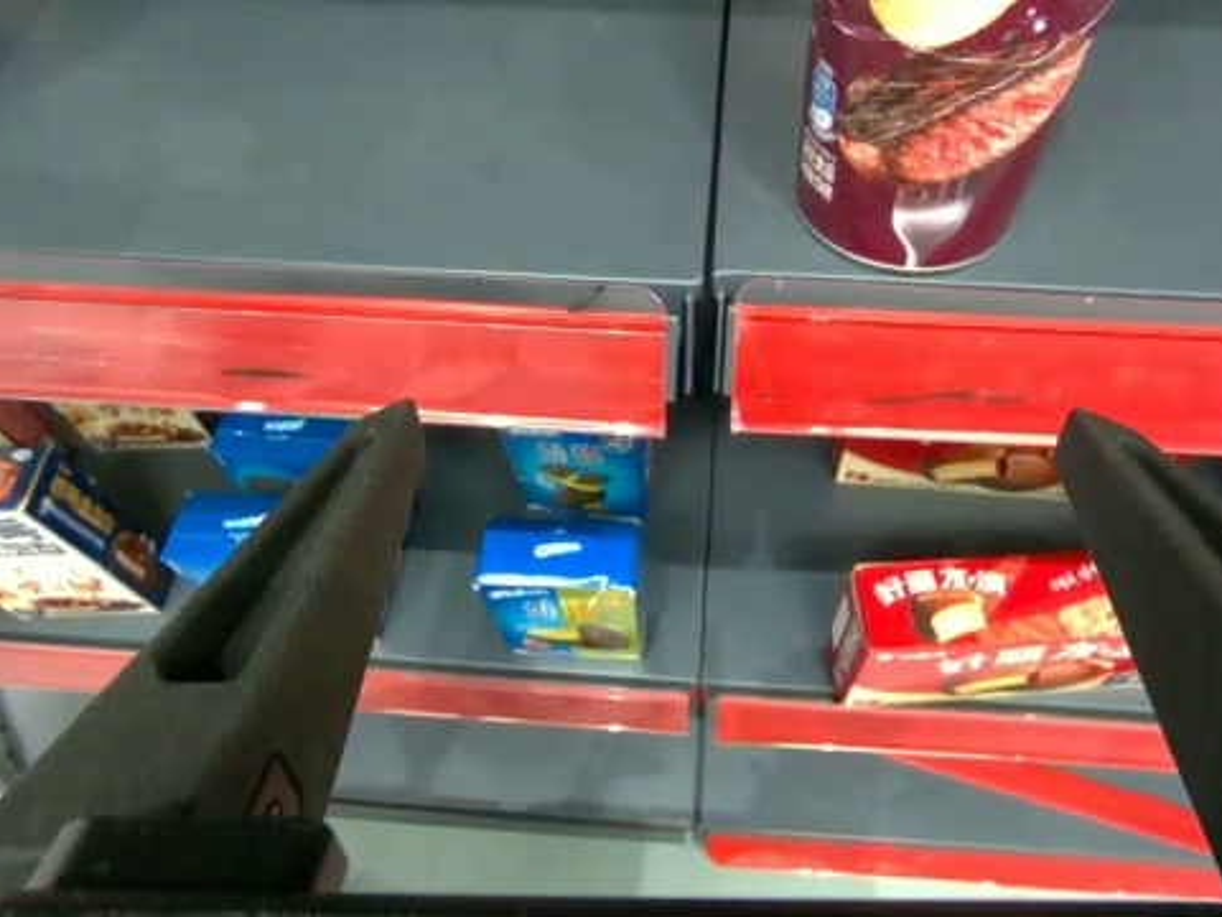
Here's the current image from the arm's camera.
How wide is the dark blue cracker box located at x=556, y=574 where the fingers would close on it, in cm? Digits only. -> 9.3
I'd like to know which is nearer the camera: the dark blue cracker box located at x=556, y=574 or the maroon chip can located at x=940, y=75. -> maroon chip can
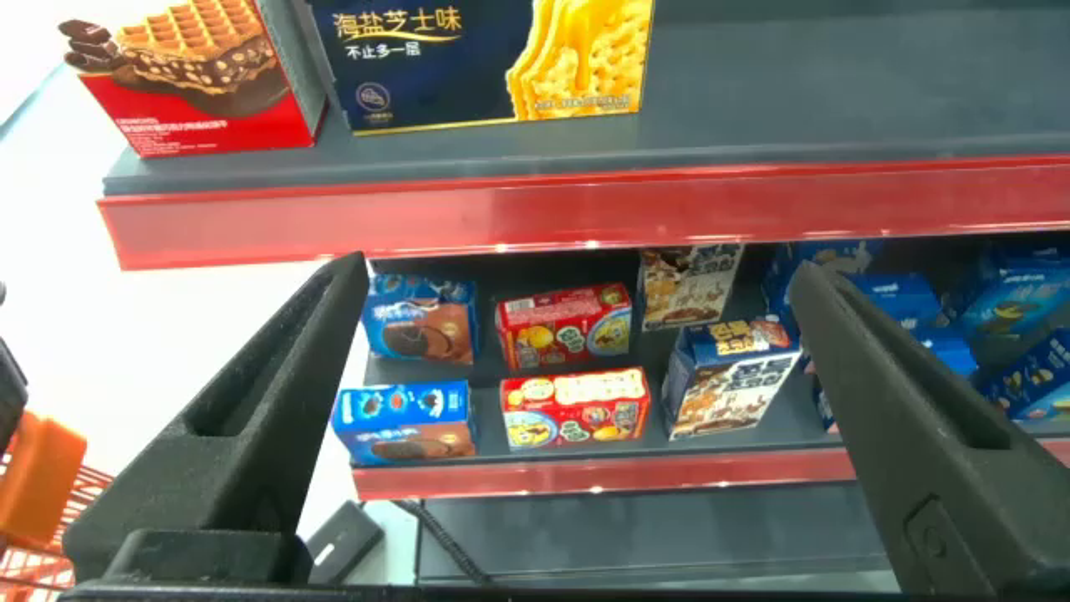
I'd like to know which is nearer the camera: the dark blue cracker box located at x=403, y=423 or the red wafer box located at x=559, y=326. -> dark blue cracker box
